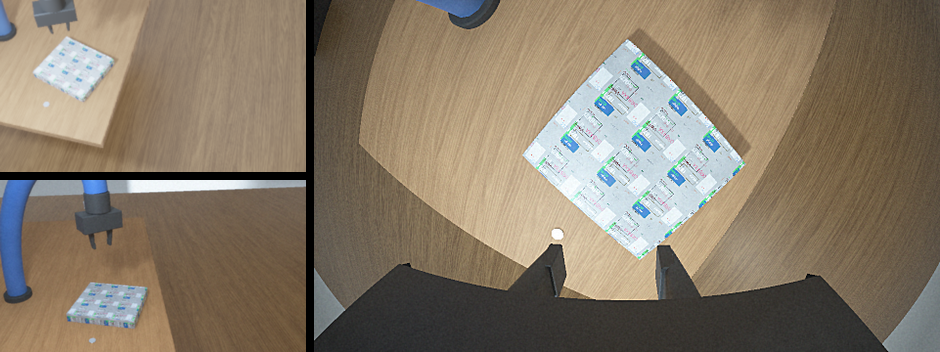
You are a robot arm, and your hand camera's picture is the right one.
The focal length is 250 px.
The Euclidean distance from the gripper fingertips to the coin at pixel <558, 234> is 26 cm.
